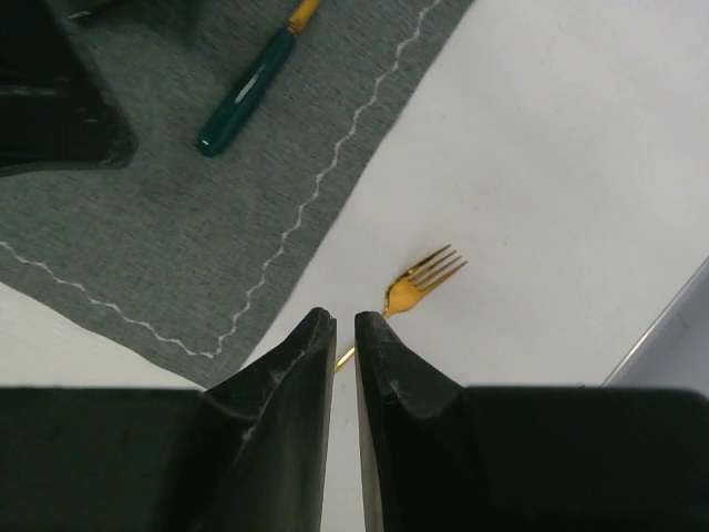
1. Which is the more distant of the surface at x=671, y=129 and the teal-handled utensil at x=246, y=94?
surface at x=671, y=129
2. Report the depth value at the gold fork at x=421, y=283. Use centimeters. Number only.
30.0
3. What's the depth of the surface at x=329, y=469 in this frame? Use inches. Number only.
13.0
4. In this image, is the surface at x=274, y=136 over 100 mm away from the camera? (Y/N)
Y.
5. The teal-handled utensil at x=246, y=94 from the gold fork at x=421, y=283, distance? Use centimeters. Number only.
16.3
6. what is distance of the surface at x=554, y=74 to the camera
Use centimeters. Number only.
27.7
